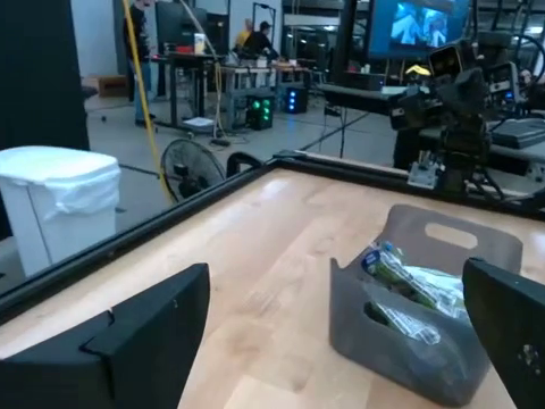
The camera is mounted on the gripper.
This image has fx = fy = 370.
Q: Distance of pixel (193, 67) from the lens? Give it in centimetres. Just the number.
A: 442.1
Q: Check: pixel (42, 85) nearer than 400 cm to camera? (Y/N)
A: Y.
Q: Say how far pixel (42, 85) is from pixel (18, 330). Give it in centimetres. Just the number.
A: 194.7
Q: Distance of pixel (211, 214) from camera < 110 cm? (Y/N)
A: Y.
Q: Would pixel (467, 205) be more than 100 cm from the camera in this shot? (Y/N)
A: N.
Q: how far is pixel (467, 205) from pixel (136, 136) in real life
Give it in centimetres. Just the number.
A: 416.7
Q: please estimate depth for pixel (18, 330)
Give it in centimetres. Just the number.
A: 32.1
